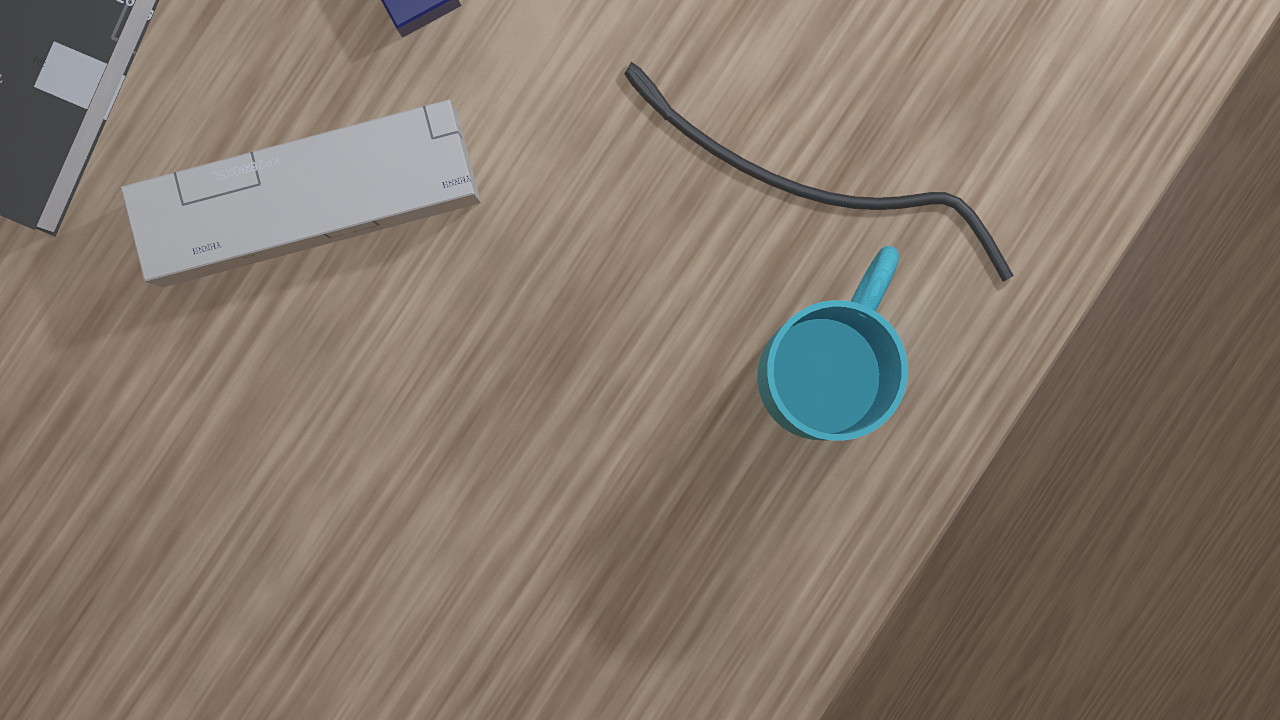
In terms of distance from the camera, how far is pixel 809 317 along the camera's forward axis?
0.915 meters

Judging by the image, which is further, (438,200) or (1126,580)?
(1126,580)

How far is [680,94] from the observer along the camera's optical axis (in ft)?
3.132

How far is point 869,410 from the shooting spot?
938 millimetres

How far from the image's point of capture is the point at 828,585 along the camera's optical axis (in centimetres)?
94.3

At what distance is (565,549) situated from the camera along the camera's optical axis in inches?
37.22

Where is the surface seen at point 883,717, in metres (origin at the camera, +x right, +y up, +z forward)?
(0.218, -0.320, 1.627)

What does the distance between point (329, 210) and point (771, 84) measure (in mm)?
239

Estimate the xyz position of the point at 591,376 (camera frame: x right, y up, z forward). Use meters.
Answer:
(-0.025, -0.009, 0.949)

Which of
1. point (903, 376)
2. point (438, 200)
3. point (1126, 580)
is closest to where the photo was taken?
point (903, 376)

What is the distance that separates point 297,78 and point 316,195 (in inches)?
3.08

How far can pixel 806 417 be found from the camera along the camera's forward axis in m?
0.942

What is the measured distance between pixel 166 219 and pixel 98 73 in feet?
0.275

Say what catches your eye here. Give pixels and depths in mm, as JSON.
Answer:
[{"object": "box", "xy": [300, 194], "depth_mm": 918}]

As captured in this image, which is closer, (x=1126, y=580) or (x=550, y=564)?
(x=550, y=564)

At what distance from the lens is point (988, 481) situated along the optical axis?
1635 millimetres

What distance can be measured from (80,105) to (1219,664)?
3.730ft

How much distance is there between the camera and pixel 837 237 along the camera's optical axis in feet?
3.118
